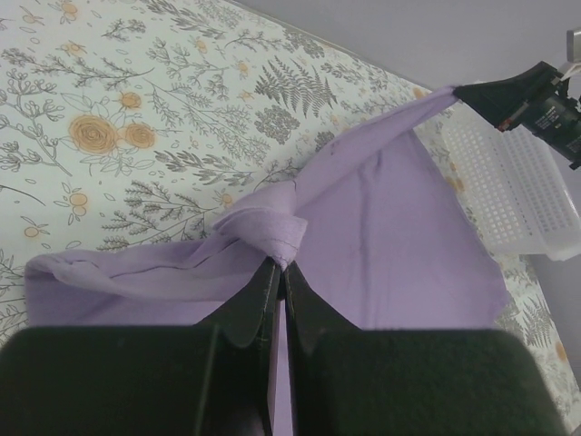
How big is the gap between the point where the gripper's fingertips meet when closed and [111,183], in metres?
0.226

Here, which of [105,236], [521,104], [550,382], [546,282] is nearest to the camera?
[105,236]

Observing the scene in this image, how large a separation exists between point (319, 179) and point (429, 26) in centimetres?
43.9

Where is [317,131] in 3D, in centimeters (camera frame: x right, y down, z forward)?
(4.8, -12.6, 50.0)

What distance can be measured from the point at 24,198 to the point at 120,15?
9.04 inches

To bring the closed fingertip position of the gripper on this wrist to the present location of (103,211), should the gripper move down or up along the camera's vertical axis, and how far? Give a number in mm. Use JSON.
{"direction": "up", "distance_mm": 27}

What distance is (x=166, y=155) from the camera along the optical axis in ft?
1.155

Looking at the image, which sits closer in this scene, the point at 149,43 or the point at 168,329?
the point at 168,329

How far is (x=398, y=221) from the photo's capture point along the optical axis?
537mm

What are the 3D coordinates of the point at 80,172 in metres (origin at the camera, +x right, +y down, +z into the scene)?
(-0.172, -0.042, 0.299)

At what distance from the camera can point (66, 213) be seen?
0.927 feet

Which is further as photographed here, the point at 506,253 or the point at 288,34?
the point at 506,253

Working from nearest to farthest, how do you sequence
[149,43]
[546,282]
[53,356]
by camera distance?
1. [53,356]
2. [149,43]
3. [546,282]

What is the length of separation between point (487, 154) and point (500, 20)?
0.254m

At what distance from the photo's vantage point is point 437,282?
21.34 inches

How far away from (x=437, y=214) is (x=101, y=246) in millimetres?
525

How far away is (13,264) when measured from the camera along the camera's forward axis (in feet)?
0.826

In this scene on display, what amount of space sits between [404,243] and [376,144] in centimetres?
15.2

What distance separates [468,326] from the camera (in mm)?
552

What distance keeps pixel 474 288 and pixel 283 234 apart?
55.5cm

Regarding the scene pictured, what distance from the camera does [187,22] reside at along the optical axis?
0.428m

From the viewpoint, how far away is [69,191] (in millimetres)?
290

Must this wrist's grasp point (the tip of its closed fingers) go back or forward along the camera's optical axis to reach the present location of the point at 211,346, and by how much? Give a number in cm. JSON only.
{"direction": "back", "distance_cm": 11.6}

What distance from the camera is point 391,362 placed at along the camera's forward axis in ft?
0.104

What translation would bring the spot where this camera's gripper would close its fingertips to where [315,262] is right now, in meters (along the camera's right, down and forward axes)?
(0.038, 0.029, 0.264)

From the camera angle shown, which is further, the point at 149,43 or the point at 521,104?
the point at 521,104

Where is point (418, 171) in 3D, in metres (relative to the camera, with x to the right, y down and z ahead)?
(0.236, -0.088, 0.622)
